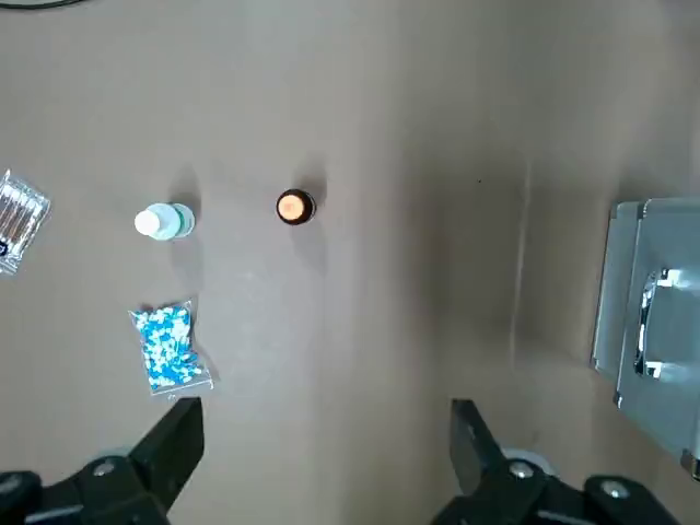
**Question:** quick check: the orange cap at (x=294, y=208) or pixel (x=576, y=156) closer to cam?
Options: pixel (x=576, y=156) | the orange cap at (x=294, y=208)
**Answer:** the orange cap at (x=294, y=208)

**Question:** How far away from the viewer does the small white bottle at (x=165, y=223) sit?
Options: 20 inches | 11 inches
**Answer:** 20 inches

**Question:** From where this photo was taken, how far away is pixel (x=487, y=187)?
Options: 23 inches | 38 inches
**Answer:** 23 inches

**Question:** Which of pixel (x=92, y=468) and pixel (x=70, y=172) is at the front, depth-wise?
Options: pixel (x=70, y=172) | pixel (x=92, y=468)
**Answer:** pixel (x=92, y=468)

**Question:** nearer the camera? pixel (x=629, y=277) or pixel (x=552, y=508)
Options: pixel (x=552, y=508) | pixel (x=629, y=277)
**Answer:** pixel (x=552, y=508)

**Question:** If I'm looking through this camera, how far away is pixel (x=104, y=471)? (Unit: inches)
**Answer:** 4 inches.

